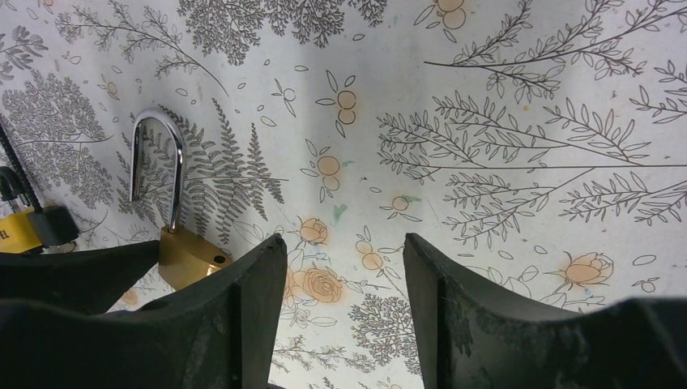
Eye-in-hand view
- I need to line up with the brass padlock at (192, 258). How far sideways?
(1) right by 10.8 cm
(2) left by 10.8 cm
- 2
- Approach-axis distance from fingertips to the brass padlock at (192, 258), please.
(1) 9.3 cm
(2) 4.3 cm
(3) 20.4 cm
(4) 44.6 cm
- 2
